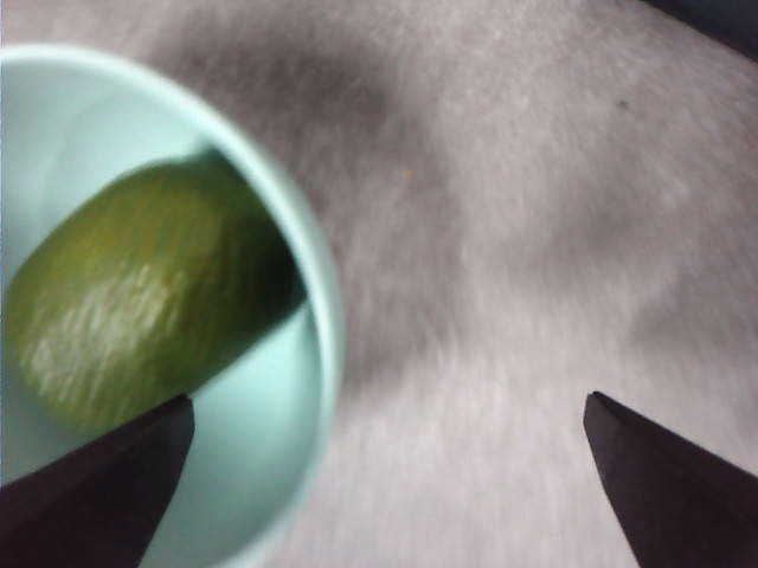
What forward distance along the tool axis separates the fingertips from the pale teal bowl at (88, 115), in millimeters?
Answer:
24 mm
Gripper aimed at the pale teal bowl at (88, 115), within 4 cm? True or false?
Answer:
false
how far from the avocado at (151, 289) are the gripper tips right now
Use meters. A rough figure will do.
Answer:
0.06 m
